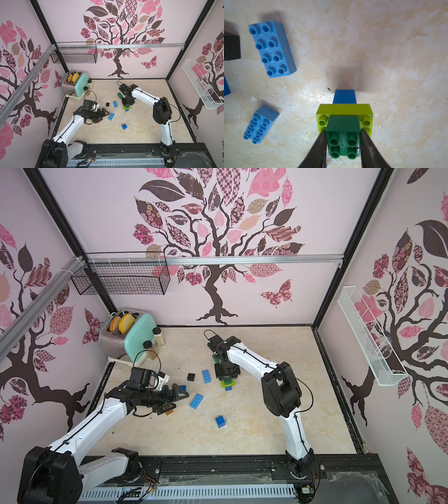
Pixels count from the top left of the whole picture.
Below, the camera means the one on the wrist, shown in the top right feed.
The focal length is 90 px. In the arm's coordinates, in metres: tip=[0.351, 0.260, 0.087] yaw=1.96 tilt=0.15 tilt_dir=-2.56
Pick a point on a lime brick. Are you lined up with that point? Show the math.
Lime brick: at (342, 109)
Spot straight below the gripper: (343, 135)
Offset right in the image ≈ -0.001 m
Offset up in the image ≈ 0.021 m
Image right, in the arm's axes = (cos(yaw), sin(yaw)) = (cos(1.96), sin(1.96)) = (-0.379, 0.925)
Image up, in the arm's axes = (-sin(yaw), cos(yaw)) = (-0.925, -0.379)
Move = offset right × image right + offset up × image up = -0.001 × (-0.379, 0.925) + 0.021 × (-0.925, -0.379) = (-0.019, -0.009) m
Goal = tip + move = (0.351, 0.260) + (-0.019, -0.009) = (0.332, 0.251) m
Length of the move = √((-0.019)² + (-0.009)²) = 0.021 m
Lined up (within 0.02 m)? 0.021 ≥ 0.02, so no
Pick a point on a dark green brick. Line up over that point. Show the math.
Dark green brick: at (343, 143)
Spot straight below the gripper: (343, 135)
Offset right in the image ≈ 0.000 m
Offset up in the image ≈ 0.003 m
Image right, in the arm's axes = (cos(yaw), sin(yaw)) = (cos(1.96), sin(1.96)) = (-0.379, 0.925)
Image up, in the arm's axes = (-sin(yaw), cos(yaw)) = (-0.925, -0.379)
Move = offset right × image right + offset up × image up = 0.000 × (-0.379, 0.925) + 0.003 × (-0.925, -0.379) = (-0.003, -0.001) m
Goal = tip + move = (0.351, 0.260) + (-0.003, -0.001) = (0.348, 0.259) m
Length of the move = √((-0.003)² + (-0.001)²) = 0.003 m
Lined up already (within 0.02 m)? 0.003 < 0.02, so yes
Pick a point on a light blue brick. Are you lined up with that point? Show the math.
Light blue brick: at (272, 47)
Spot straight below the gripper: (343, 135)
Offset right in the image ≈ -0.089 m
Offset up in the image ≈ 0.078 m
Image right, in the arm's axes = (cos(yaw), sin(yaw)) = (cos(1.96), sin(1.96)) = (-0.379, 0.925)
Image up, in the arm's axes = (-sin(yaw), cos(yaw)) = (-0.925, -0.379)
Move = offset right × image right + offset up × image up = -0.089 × (-0.379, 0.925) + 0.078 × (-0.925, -0.379) = (-0.038, -0.112) m
Goal = tip + move = (0.351, 0.260) + (-0.038, -0.112) = (0.313, 0.148) m
Length of the move = √((-0.038)² + (-0.112)²) = 0.118 m
Lined up (within 0.02 m)? 0.118 ≥ 0.02, so no
